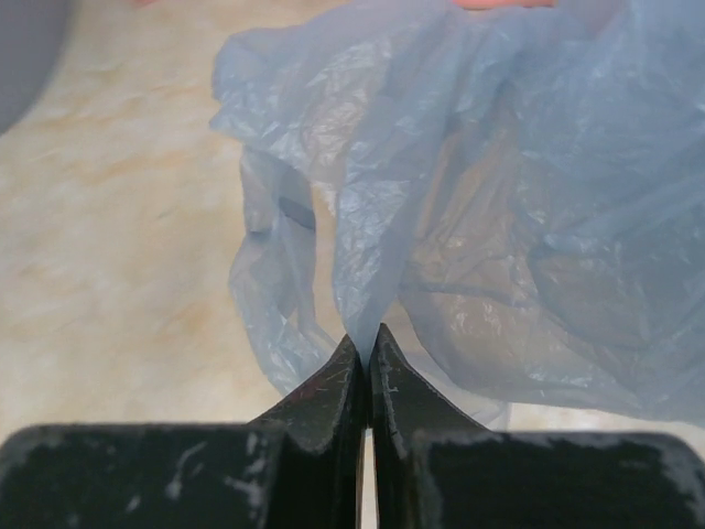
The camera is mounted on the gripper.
Q: For this image, determine the depth of the bag at (575, 198). Give it in inches.
A: ~8.1 inches
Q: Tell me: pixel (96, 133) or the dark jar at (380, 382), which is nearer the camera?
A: I don't see the dark jar anywhere in the frame.
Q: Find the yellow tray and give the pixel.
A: No yellow tray in view, so I can't say.
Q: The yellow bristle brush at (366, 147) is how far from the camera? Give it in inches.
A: I can't find the yellow bristle brush in this picture.
